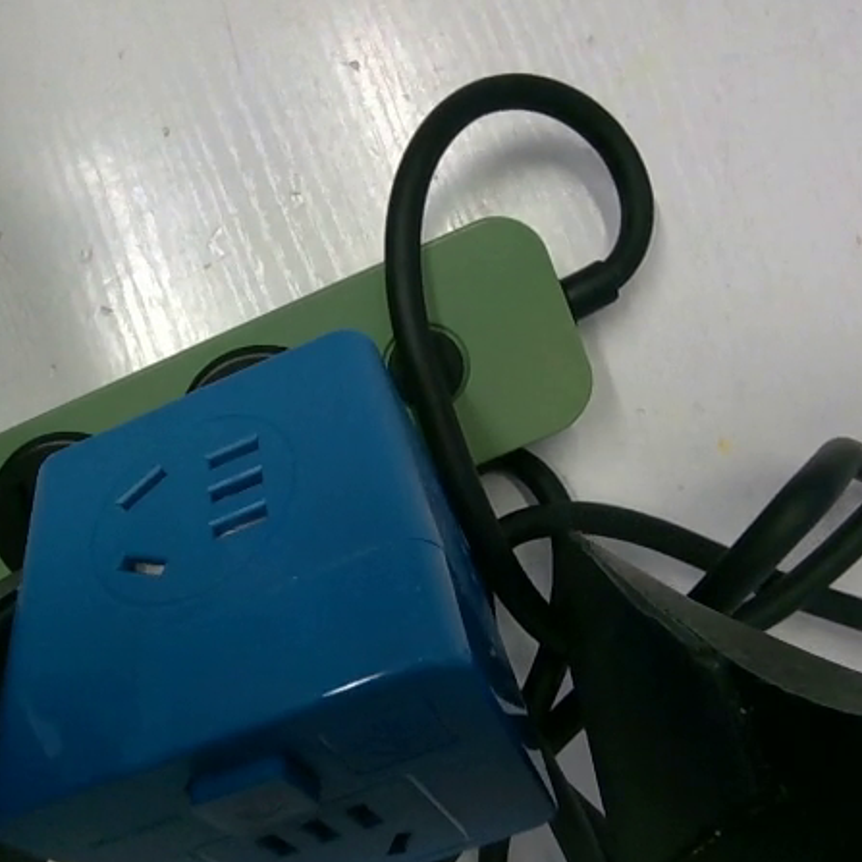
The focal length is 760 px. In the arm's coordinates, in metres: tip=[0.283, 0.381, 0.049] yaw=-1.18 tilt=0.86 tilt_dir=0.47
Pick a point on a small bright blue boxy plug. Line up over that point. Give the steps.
Small bright blue boxy plug: pixel (263, 714)
Where the gripper would land: (335, 553)
Error right in the image ≈ 0.002 m
Error up in the image ≈ -0.006 m
Image right, in the arm's axes = (cos(yaw), sin(yaw)) = (cos(-1.18), sin(-1.18)) = (0.381, -0.925)
Image up, in the arm's axes = (-sin(yaw), cos(yaw)) = (0.925, 0.381)
Move = error right * image right + error up * image up = 0.002 * (0.381, -0.925) + (-0.006) * (0.925, 0.381) = (-0.005, -0.004) m
New position = tip + move = (0.283, 0.381) + (-0.005, -0.004) = (0.278, 0.377) m
Length of the move = sqrt((-0.005)^2 + (-0.004)^2) = 0.006 m
Already lined up (within 0.02 m)? 0.006 < 0.02, so yes
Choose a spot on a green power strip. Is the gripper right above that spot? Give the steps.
Green power strip: pixel (494, 290)
Where the gripper would land: (335, 553)
Error right in the image ≈ 0.031 m
Error up in the image ≈ 0.052 m
Image right, in the arm's axes = (cos(yaw), sin(yaw)) = (cos(-1.18), sin(-1.18)) = (0.381, -0.925)
Image up, in the arm's axes = (-sin(yaw), cos(yaw)) = (0.925, 0.381)
Move = error right * image right + error up * image up = 0.031 * (0.381, -0.925) + 0.052 * (0.925, 0.381) = (0.060, -0.009) m
New position = tip + move = (0.283, 0.381) + (0.060, -0.009) = (0.343, 0.372) m
Length of the move = sqrt(0.060^2 + (-0.009)^2) = 0.061 m
Lined up (within 0.02 m)? 0.061 >= 0.02, so no
